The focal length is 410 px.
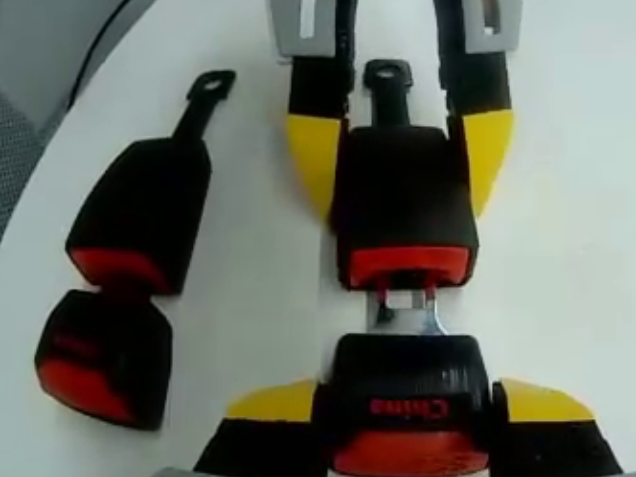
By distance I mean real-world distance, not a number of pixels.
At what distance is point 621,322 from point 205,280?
0.180 metres

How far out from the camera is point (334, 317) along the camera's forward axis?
155 millimetres

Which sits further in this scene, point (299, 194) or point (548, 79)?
point (548, 79)

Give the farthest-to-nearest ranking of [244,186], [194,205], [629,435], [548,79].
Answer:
[548,79] > [244,186] > [194,205] > [629,435]

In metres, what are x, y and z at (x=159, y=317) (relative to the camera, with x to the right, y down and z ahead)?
(-0.060, 0.030, 0.144)

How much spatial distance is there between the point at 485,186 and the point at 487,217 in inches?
1.05

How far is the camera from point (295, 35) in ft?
0.442

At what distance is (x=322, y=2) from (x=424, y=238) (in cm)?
9.2

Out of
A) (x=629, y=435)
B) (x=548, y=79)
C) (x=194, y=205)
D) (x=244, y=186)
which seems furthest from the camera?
(x=548, y=79)

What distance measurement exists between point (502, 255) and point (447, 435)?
0.294 ft

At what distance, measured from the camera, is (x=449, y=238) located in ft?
0.444

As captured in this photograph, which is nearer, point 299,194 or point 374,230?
point 374,230

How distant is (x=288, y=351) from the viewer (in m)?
0.149

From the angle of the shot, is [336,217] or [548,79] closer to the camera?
[336,217]

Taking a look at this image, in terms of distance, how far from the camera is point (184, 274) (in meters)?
0.161

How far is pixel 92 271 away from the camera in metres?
0.150

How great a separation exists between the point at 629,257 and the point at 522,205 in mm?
61

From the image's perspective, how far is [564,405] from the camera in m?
0.083

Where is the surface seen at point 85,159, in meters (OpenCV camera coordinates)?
(-0.148, -0.045, 0.223)

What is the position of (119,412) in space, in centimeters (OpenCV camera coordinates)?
(-7.0, 5.9, 11.9)

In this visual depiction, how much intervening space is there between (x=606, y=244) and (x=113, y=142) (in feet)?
0.924

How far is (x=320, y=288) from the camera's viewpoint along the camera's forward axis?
0.163 m

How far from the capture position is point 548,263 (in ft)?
0.517
